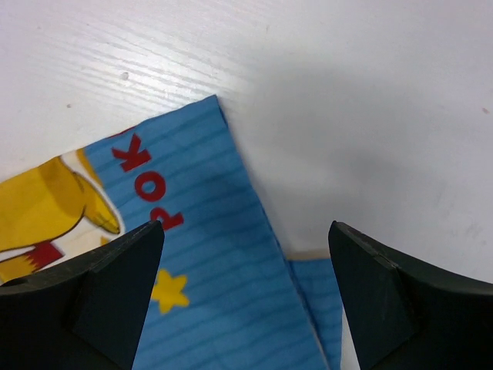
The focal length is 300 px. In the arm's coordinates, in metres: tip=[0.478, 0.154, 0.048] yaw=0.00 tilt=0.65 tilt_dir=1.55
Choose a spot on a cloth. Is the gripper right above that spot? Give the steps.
Cloth: at (232, 306)
Going straight down, the gripper lands at: (244, 208)
Offset right in the picture ~ -0.008 m
Offset up in the picture ~ -0.062 m
Picture right, in the arm's axes = (cos(yaw), sin(yaw)) = (cos(0.00), sin(0.00)) = (1.000, 0.000)
Picture up, in the arm's axes = (-sin(yaw), cos(yaw)) = (0.000, 1.000)
Move = offset right * picture right + offset up * picture up = -0.008 * (1.000, 0.000) + (-0.062) * (0.000, 1.000) = (-0.008, -0.062) m
Goal = tip + move = (0.478, 0.154) + (-0.008, -0.062) = (0.470, 0.092) m
Length of the move = sqrt((-0.008)**2 + (-0.062)**2) = 0.063 m
Lined up (within 0.02 m)? 0.063 >= 0.02, so no
